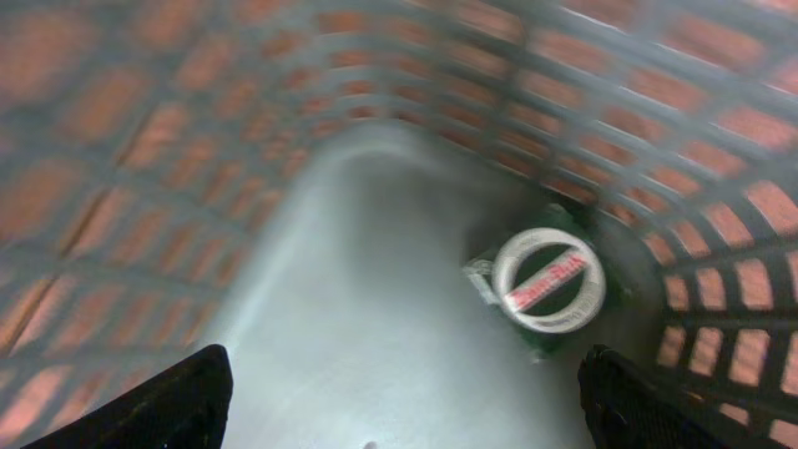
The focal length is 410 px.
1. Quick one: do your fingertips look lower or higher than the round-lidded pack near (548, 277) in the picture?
In the picture, the fingertips appear lower than the round-lidded pack near (548, 277).
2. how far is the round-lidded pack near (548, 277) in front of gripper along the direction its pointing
I'd say 12.4 cm.
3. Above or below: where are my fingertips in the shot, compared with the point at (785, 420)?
The fingertips appear above the point at (785, 420) in the shot.
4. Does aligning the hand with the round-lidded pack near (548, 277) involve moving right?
yes
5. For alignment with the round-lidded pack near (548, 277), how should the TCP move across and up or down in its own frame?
The gripper should go 8.4 cm right and 5.6 cm down.
